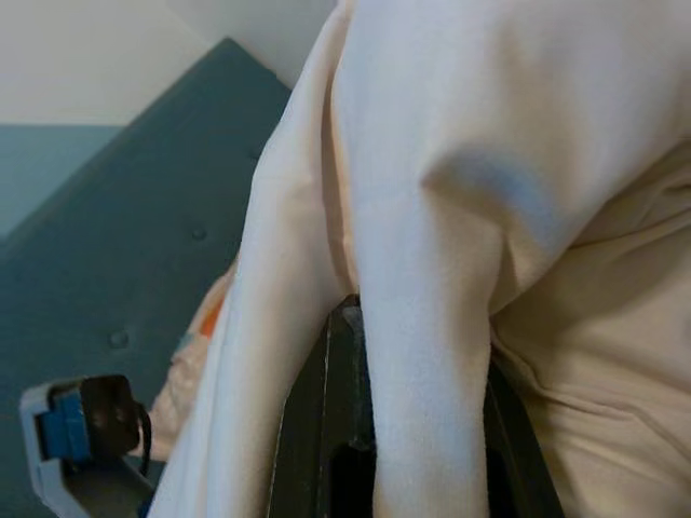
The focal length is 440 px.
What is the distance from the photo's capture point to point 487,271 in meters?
0.069

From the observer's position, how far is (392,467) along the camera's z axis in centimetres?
6.2

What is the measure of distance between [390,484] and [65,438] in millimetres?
187

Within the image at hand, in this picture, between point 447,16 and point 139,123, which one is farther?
point 139,123

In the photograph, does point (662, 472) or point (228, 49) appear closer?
point (662, 472)

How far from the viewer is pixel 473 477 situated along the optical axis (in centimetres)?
6.1

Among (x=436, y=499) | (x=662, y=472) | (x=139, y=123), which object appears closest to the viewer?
(x=436, y=499)

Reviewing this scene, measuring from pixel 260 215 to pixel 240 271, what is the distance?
14 millimetres

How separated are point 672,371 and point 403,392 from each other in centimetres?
5.8

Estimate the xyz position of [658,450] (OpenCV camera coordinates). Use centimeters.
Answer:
(5.6, 3.6, 8.0)

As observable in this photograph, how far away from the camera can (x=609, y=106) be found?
0.217 feet

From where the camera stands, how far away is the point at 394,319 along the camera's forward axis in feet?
0.218

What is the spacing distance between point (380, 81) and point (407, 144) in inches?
0.86

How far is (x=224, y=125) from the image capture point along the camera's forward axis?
0.846 meters

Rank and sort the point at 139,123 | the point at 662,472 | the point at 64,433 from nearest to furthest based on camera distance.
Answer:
the point at 662,472
the point at 64,433
the point at 139,123

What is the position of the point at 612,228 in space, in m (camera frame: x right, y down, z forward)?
(0.049, -0.005, 0.081)

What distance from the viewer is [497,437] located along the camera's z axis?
0.220 feet

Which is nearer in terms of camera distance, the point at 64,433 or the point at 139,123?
the point at 64,433

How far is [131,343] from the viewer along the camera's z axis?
0.639 metres

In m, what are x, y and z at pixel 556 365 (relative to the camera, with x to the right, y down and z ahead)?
(0.042, 0.022, 0.088)

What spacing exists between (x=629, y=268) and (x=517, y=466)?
45mm

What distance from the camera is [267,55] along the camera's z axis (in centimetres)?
93.6

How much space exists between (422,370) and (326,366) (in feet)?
0.067
